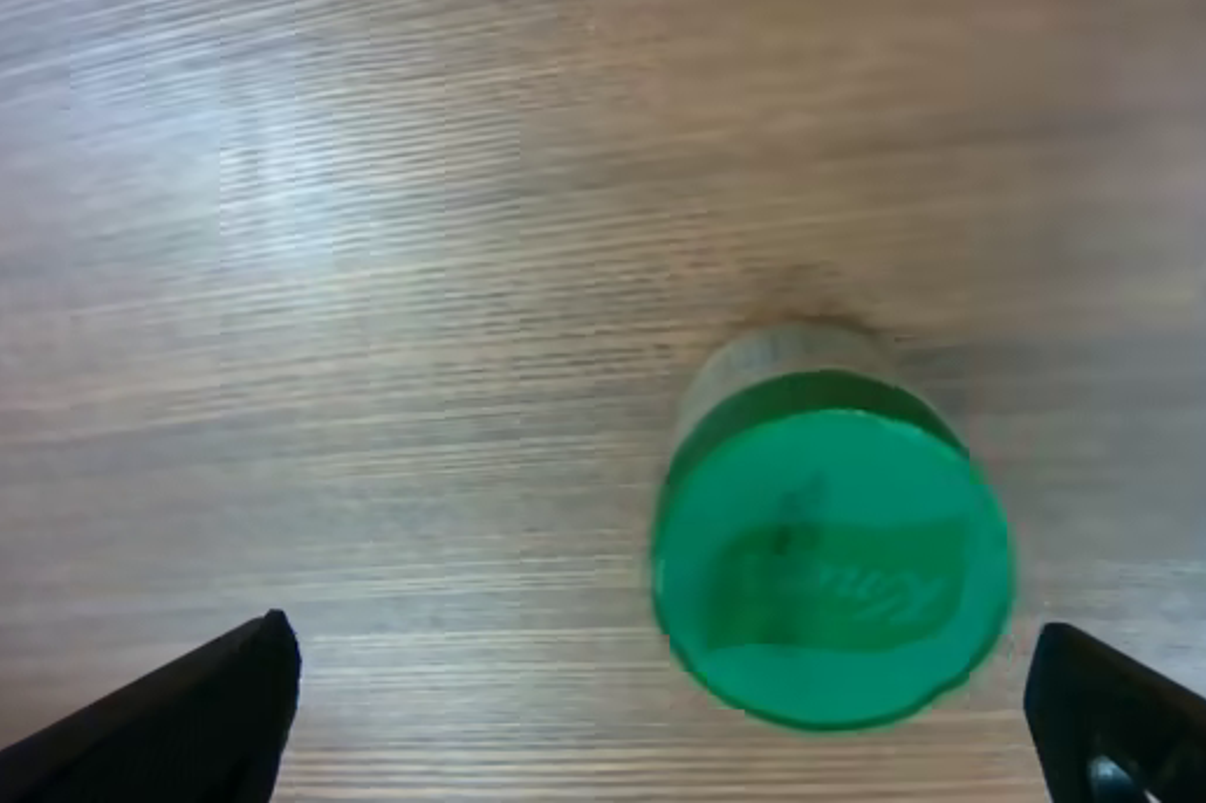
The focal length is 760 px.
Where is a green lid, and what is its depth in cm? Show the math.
Position in the image: (834, 546)
Endpoints: (652, 551), (1010, 551)
Span in the image = 1010 - 652 = 358 px
Physical span ≈ 6.5 cm
Depth = focal length * physical span / span in the image = 760 * 6.5 / 358 = 13.8 cm
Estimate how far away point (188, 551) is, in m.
0.252
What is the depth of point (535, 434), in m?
0.228
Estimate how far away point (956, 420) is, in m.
0.214
